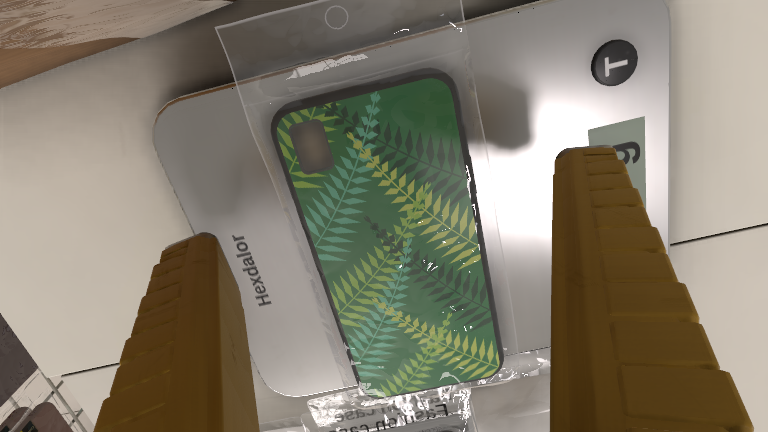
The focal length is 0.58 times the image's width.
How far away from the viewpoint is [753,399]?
0.930 ft

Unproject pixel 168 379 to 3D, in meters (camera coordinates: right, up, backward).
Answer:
(-0.043, -0.033, -0.090)

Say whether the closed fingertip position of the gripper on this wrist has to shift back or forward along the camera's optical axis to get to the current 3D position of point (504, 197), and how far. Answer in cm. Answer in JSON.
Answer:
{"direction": "forward", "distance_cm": 3.9}

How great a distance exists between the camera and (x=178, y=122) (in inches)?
7.54

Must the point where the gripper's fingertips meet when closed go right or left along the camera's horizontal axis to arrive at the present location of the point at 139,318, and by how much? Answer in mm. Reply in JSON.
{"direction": "left", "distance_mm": 64}

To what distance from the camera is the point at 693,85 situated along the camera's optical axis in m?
0.21

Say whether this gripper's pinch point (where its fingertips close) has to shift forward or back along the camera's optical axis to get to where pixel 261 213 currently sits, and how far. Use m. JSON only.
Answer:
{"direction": "forward", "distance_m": 0.040}

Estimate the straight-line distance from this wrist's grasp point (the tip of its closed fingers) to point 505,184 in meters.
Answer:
0.07

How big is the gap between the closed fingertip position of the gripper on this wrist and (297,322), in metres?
0.10

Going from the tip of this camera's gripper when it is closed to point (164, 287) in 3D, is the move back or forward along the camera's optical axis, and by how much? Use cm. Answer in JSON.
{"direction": "back", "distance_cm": 3.9}

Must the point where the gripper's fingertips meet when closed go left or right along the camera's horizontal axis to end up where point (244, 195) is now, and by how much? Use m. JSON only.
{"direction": "left", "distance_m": 0.064}

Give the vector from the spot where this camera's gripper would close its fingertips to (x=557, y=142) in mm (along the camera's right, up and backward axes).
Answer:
(74, 35, -29)

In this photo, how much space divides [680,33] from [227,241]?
0.731 ft

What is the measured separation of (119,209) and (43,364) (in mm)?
118

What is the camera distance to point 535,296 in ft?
0.75

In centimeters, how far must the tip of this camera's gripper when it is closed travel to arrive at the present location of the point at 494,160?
6.3

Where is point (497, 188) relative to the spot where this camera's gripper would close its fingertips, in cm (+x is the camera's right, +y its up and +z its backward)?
(5.0, 1.6, -3.7)

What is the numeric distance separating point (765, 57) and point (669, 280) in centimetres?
18.7

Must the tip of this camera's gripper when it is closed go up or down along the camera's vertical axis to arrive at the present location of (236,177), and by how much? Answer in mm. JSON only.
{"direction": "up", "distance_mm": 21}

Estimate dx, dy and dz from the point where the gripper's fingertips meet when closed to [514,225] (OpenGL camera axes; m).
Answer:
(0.060, -0.001, -0.044)
